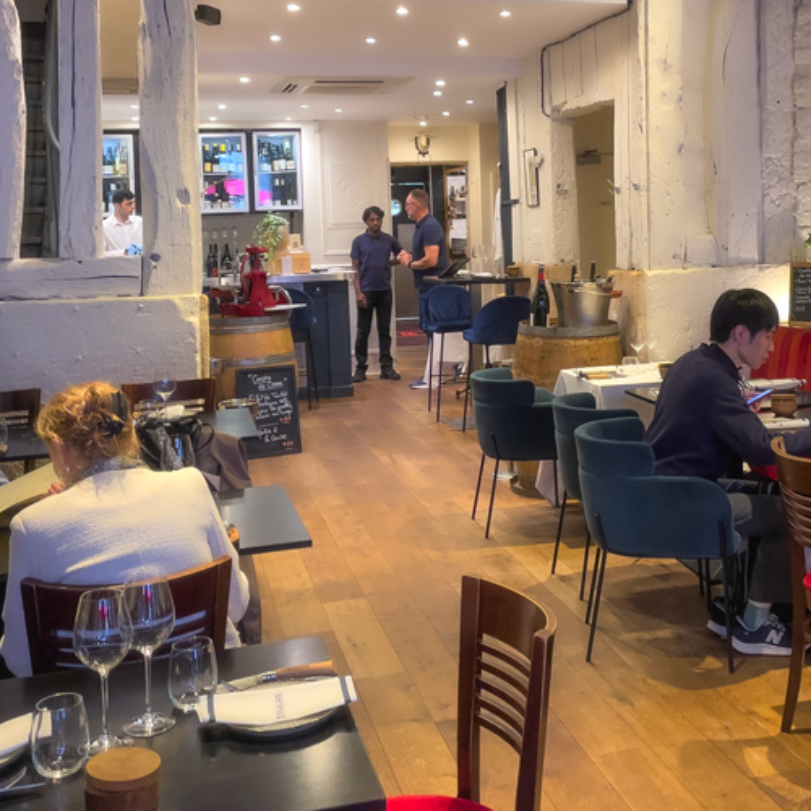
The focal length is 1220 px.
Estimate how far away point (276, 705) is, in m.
2.078
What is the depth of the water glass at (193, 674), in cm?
201.0
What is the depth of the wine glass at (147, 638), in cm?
201.2
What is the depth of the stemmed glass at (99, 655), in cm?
197.5
